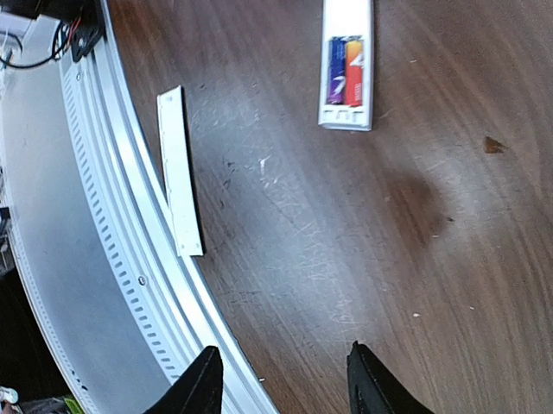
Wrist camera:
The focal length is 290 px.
1. What is the direct line distance between the point at column 342, row 127 and the point at column 69, row 140, in centimetres? Round it.
35
2. For this image, determine the depth of the remote control at pixel column 349, row 21. In centimetres, please. Round it.
16
3. is the point at column 377, row 241 further away than 26 cm from cam
Reply YES or NO.
NO
4. Now determine: the point at column 69, row 140 or the point at column 481, row 21, which is farther from the camera?
point at column 69, row 140
5. What's the distance to the point at column 297, row 159 from the camera position, in centimetres? Round it.
20
6. So how far is the remote control at pixel column 349, row 21 from the point at column 481, row 21, in centimetres? Round it.
10
7. Depth of the point at column 350, row 287 from the viewer, in centimetres? Round it.
20
